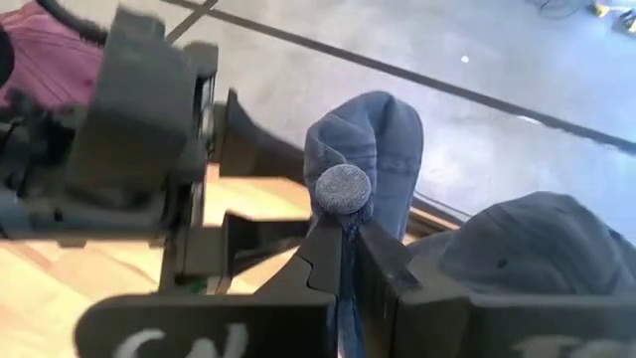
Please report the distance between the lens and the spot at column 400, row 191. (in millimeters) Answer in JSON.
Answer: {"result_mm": 139}
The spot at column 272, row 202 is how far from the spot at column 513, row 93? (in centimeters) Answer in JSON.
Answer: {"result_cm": 179.8}
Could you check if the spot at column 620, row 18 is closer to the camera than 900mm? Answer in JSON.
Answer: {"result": false}
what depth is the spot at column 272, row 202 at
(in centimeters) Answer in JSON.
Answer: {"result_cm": 44.3}
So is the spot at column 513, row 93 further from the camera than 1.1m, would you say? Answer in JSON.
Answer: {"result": true}
